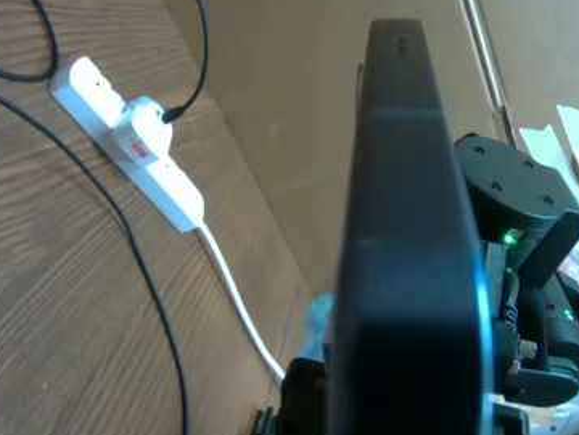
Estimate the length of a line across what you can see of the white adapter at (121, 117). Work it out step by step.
Physical span ≈ 20.2 cm
Edges: (71, 64), (204, 206)
Span in the image = √((204 - 71)² + (206 - 64)²) = 195 px
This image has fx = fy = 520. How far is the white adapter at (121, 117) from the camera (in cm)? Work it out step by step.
Depth = focal length × physical span / span in the image = 520 × 20.2 / 195 = 53.9 cm
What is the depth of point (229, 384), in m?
0.599
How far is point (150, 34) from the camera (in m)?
0.720
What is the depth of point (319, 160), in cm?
90.8
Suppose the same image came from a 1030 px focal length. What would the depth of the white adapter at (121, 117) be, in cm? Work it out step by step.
Depth = focal length × physical span / span in the image = 1030 × 20.2 / 195 = 106.7 cm
